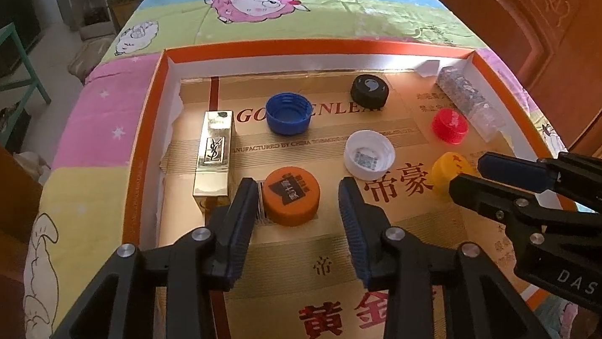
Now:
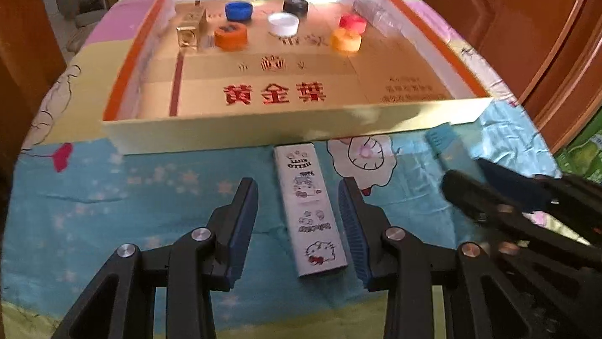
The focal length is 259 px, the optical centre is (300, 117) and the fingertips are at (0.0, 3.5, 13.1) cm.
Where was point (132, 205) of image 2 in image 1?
out of view
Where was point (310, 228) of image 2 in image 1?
out of view
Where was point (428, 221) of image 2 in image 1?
out of view
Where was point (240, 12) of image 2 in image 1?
[292, 124]
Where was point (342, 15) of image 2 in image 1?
[433, 109]
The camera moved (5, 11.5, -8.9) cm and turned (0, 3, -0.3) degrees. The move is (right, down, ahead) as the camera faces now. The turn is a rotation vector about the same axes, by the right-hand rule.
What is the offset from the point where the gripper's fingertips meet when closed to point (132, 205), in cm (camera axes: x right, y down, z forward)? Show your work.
Same point in image 1: out of view, so can't triangulate
Depth by eye: about 12.0 cm
Right of the camera: about -9.7 cm
Down from the camera: about 5.0 cm
From the fingertips = (right, down, depth) - fingertips = (-9.7, 5.0, 12.0) - (0.0, 3.5, 13.1) = (-9.7, 1.5, -1.1) cm
Would closing now pinch that exact spot? no
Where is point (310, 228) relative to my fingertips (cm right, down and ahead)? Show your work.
Same point in image 1: out of view, so can't triangulate
Depth by eye: about 12.3 cm
Right of the camera: about 0.5 cm
Down from the camera: about 5.6 cm
From the fingertips = (right, down, depth) - fingertips = (0.5, 5.6, 12.3) - (0.0, 3.5, 13.1) = (0.5, 2.1, -0.8) cm
Would closing now pinch that exact spot? no
